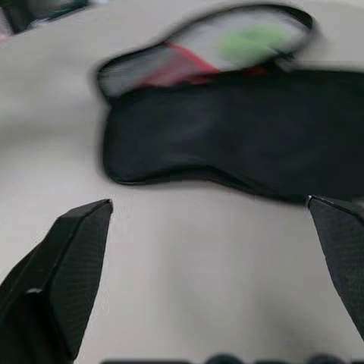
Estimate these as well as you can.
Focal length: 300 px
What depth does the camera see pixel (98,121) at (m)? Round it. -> 0.29 m
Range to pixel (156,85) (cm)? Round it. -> 31 cm
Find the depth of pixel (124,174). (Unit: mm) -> 235 mm
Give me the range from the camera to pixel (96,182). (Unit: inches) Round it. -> 9 in
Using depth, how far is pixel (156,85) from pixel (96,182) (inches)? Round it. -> 5 in
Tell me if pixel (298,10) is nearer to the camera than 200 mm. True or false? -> false
